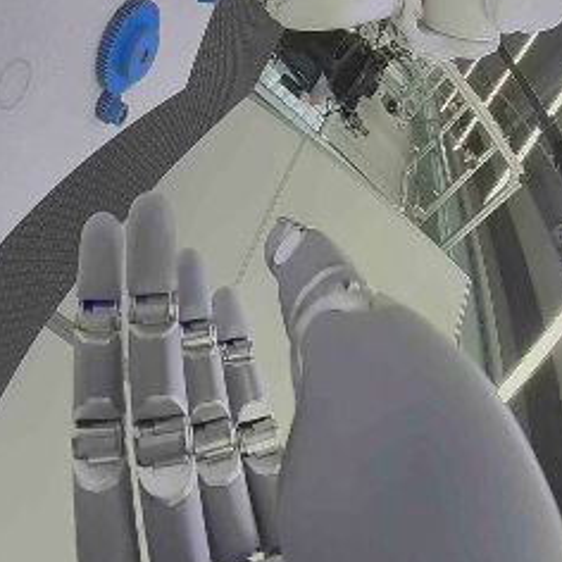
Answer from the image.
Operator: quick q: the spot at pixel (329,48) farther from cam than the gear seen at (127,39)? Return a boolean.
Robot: True
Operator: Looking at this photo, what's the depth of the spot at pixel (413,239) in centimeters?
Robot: Depth: 138.1 cm.
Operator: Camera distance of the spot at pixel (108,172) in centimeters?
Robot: The camera is 33.1 cm from the spot at pixel (108,172).
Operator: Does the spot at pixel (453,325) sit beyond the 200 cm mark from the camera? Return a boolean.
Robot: False
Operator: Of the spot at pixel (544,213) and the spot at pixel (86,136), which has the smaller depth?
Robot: The spot at pixel (86,136) is closest.
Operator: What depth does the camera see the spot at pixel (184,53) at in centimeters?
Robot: It's 33.3 cm away.
